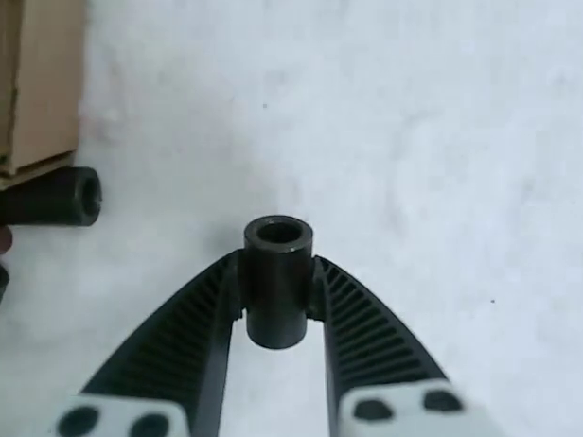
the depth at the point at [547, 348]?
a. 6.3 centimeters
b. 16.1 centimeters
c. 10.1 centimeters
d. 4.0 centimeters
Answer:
b. 16.1 centimeters
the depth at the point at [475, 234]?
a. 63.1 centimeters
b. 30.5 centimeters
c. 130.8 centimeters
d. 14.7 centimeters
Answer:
d. 14.7 centimeters
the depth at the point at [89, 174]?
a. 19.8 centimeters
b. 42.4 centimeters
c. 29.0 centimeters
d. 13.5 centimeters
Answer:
d. 13.5 centimeters
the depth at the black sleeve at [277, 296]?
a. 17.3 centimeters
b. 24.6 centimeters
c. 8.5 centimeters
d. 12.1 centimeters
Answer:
d. 12.1 centimeters
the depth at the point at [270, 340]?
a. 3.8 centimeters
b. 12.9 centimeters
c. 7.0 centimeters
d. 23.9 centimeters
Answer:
b. 12.9 centimeters
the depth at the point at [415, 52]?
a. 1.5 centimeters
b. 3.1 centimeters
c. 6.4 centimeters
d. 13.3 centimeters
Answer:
d. 13.3 centimeters
